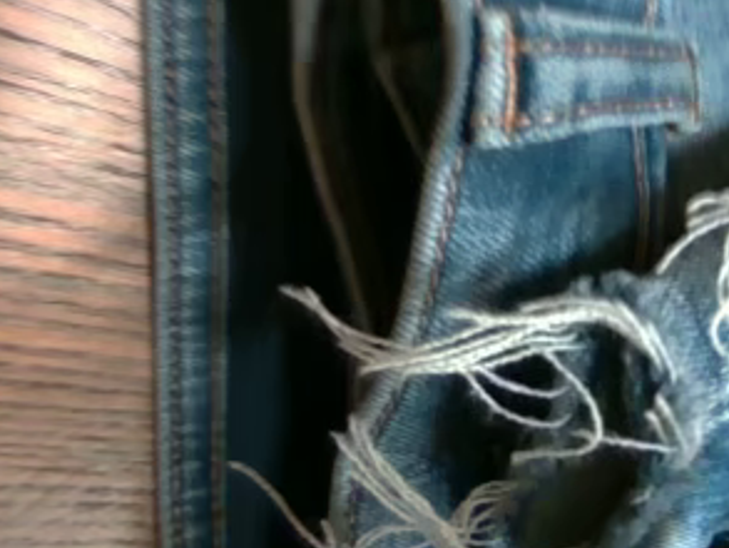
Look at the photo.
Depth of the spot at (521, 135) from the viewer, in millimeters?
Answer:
98
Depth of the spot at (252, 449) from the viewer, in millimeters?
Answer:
126
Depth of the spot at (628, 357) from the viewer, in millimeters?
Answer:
102
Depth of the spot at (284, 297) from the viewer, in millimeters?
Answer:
122
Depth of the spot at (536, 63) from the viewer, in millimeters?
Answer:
97
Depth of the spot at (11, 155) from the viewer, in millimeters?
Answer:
103
